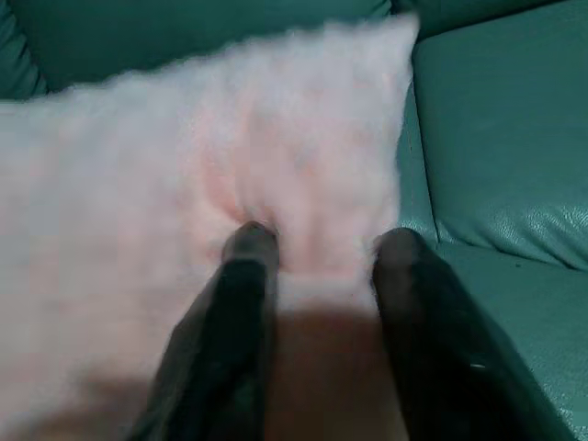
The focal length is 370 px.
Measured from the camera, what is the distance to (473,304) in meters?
0.067

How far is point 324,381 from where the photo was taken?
0.080 metres

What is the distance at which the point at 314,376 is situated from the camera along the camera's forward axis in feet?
0.265

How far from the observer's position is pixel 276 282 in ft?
0.293

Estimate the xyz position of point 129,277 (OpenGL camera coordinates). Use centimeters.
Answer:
(-4.4, -1.6, -9.8)

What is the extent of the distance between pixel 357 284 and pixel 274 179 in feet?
0.116

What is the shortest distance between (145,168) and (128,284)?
0.111 feet

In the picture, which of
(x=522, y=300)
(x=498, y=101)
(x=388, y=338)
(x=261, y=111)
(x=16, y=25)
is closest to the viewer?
(x=388, y=338)

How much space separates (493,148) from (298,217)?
0.905 ft

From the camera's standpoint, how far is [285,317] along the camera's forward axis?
87 mm

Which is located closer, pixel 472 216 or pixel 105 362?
pixel 105 362

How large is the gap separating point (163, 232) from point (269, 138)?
4.0cm

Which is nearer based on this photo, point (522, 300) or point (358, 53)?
point (358, 53)

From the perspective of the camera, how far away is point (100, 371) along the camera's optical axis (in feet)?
0.279

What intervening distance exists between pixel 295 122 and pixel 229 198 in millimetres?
28

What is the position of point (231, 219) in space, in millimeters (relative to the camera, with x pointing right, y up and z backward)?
(-18, 0, -102)

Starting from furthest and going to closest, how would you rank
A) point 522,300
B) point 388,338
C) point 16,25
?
1. point 16,25
2. point 522,300
3. point 388,338

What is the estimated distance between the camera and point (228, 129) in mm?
107

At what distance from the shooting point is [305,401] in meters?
0.079

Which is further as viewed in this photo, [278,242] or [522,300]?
[522,300]

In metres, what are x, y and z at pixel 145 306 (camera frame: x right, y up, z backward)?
(-0.038, -0.022, -0.093)

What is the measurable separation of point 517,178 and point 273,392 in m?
0.283

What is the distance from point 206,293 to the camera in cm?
7.1
